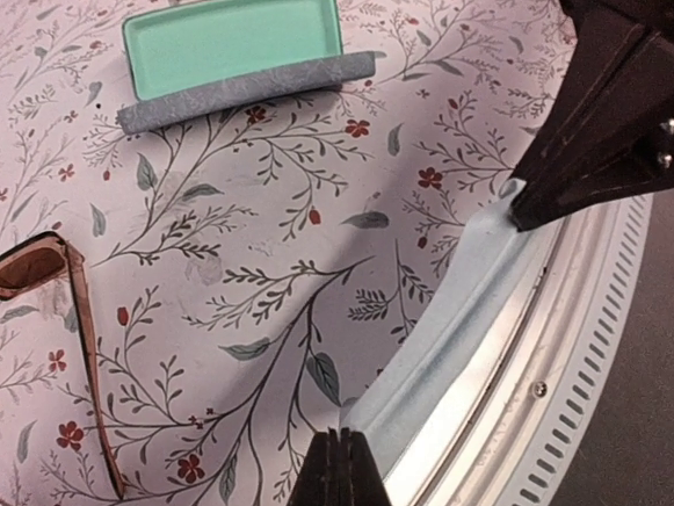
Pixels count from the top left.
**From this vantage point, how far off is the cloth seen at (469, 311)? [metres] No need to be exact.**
about 0.11 metres

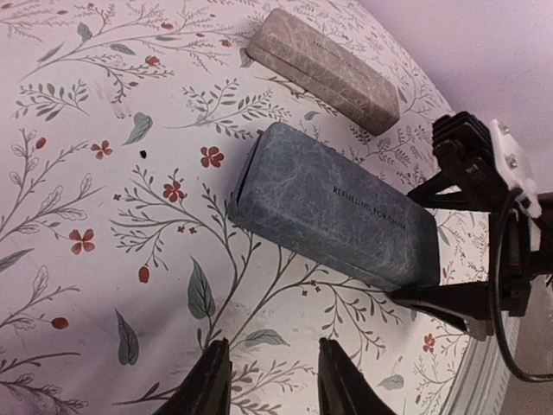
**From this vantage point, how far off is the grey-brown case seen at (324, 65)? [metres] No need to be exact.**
about 0.24 metres

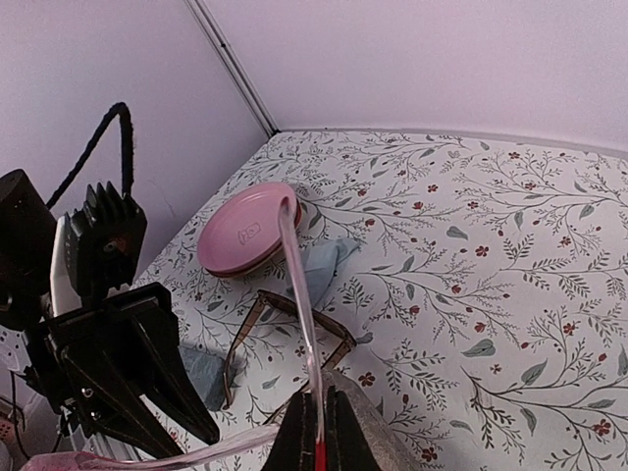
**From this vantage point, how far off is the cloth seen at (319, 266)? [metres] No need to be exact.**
about 0.44 metres

